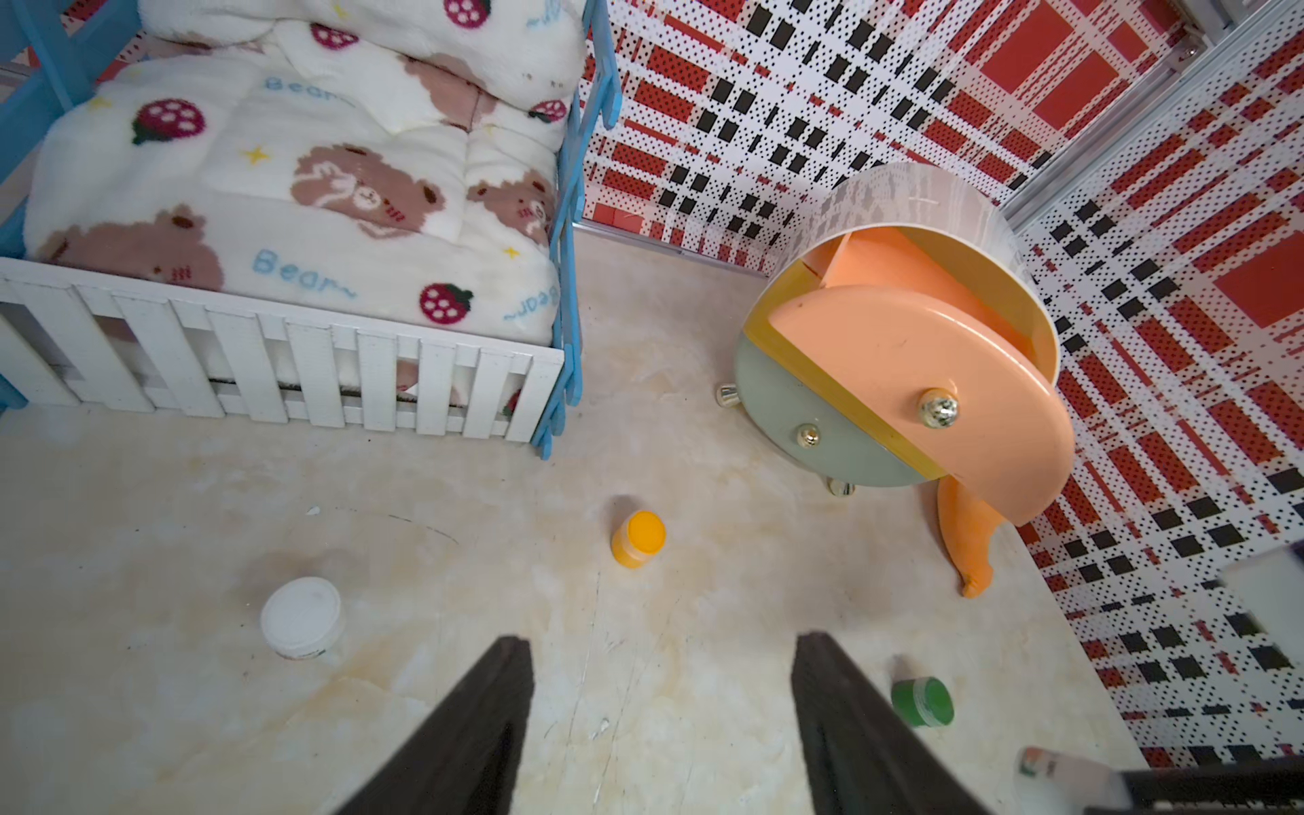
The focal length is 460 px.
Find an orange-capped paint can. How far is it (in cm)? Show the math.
Position in the image: (640, 536)
Edges: (616, 558), (660, 520)
Size in pixels = √((660 − 616)² + (558 − 520)²) = 58 px
True size ≈ 4.3 cm
Distance = focal length × true size ÷ size in pixels = 460 × 4.3 ÷ 58 = 34.1 cm
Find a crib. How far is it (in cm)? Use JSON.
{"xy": [332, 403], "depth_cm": 29.2}
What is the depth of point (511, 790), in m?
0.085
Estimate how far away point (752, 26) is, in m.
0.459
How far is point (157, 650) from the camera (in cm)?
22.7
